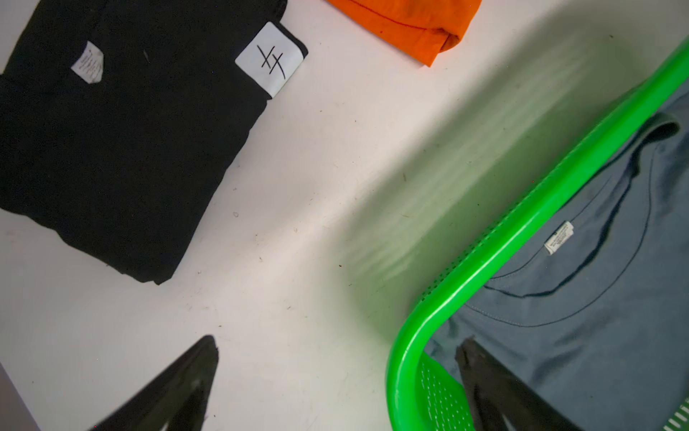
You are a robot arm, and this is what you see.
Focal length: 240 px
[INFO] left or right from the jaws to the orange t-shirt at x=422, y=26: right
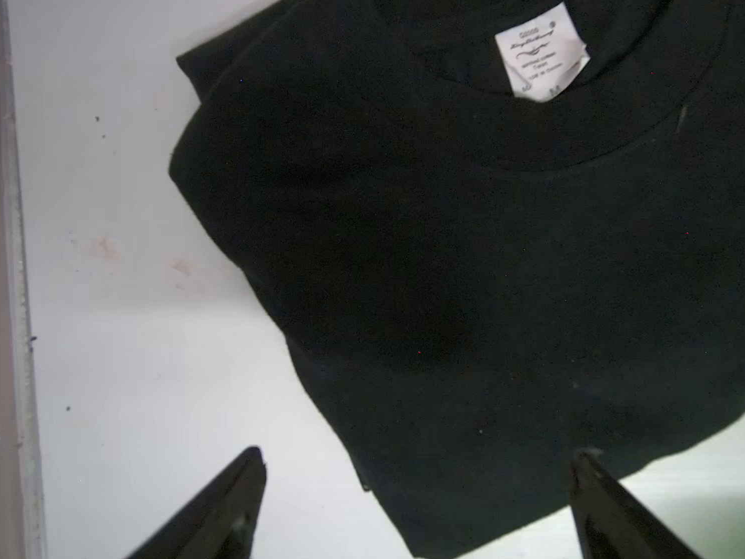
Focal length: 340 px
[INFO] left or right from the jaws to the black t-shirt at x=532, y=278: right
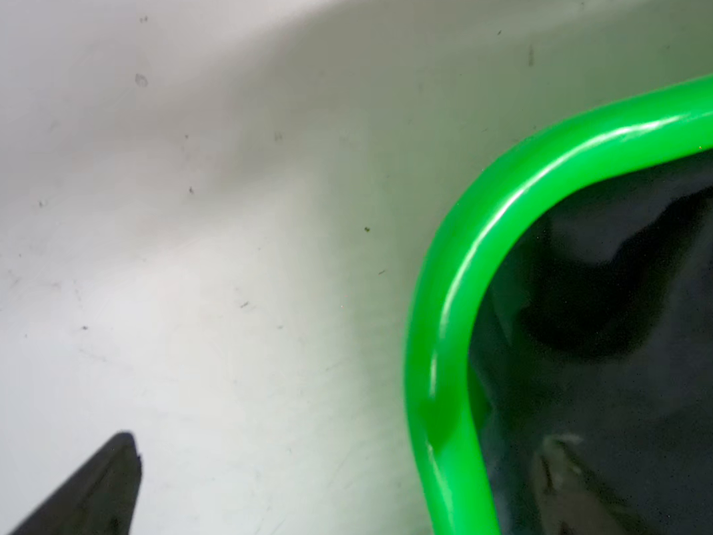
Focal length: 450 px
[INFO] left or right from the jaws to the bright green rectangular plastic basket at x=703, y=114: right
